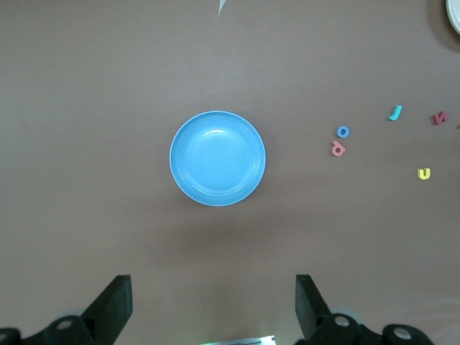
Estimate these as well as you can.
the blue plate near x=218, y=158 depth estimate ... 23 inches.
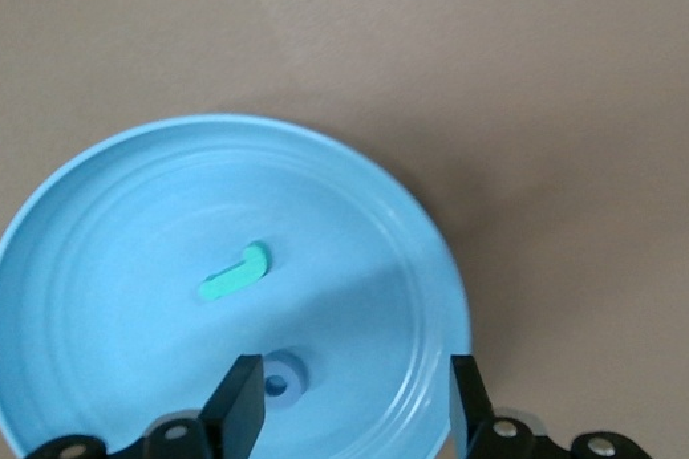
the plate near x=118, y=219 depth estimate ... 8 inches.
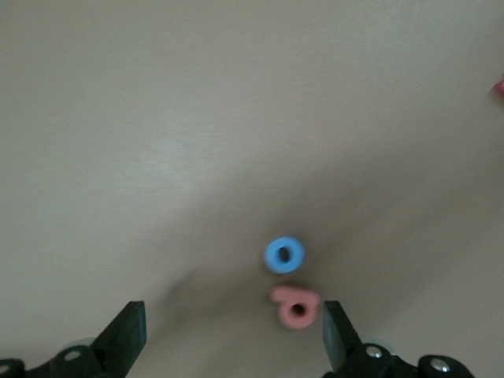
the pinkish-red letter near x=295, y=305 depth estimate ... 8 inches.
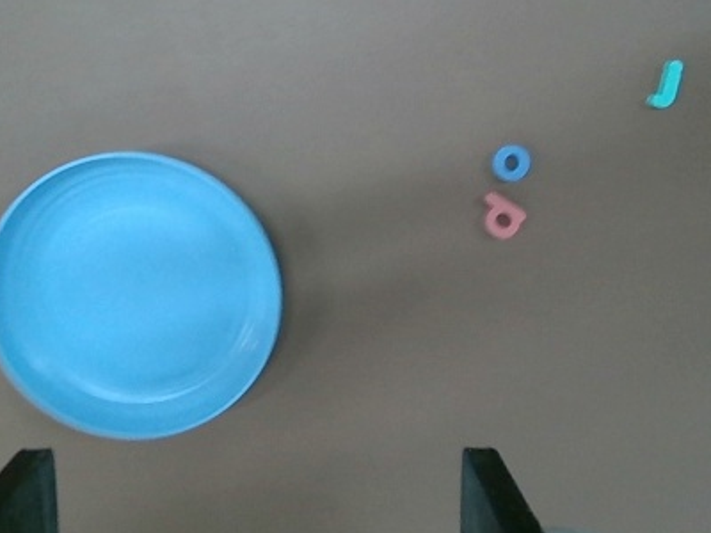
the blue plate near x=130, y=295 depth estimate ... 19 inches.
